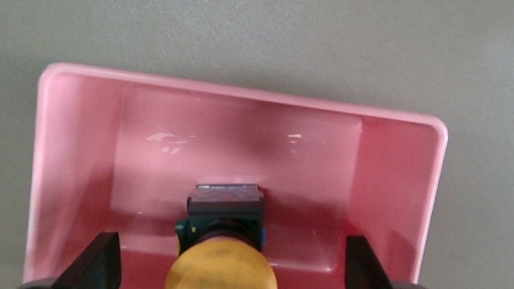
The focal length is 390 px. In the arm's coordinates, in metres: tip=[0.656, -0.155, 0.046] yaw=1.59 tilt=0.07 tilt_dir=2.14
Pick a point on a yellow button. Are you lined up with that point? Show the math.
Yellow button: pixel (220, 284)
Spot straight below the gripper: (236, 245)
Gap right in the image ~ -0.005 m
Gap up in the image ~ 0.002 m
Image right, in the arm's axes = (cos(yaw), sin(yaw)) = (cos(1.59), sin(1.59)) = (-0.019, 1.000)
Image up, in the arm's axes = (-sin(yaw), cos(yaw)) = (-1.000, -0.019)
Move = gap right * image right + gap up * image up = -0.005 * (-0.019, 1.000) + 0.002 * (-1.000, -0.019) = (-0.002, -0.005) m
New position = tip + move = (0.656, -0.155) + (-0.002, -0.005) = (0.654, -0.160) m
Distance to move = sqrt((-0.002)**2 + (-0.005)**2) = 0.005 m
Lined up (within 0.02 m)? 0.005 < 0.02, so yes
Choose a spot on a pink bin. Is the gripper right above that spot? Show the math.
Pink bin: pixel (128, 141)
Spot straight below the gripper: (236, 245)
Gap right in the image ~ -0.055 m
Gap up in the image ~ 0.037 m
Image right, in the arm's axes = (cos(yaw), sin(yaw)) = (cos(1.59), sin(1.59)) = (-0.019, 1.000)
Image up, in the arm's axes = (-sin(yaw), cos(yaw)) = (-1.000, -0.019)
Move = gap right * image right + gap up * image up = -0.055 * (-0.019, 1.000) + 0.037 * (-1.000, -0.019) = (-0.036, -0.056) m
New position = tip + move = (0.656, -0.155) + (-0.036, -0.056) = (0.620, -0.211) m
Distance to move = sqrt((-0.036)**2 + (-0.056)**2) = 0.067 m
Lined up (within 0.02 m)? 0.067 >= 0.02, so no
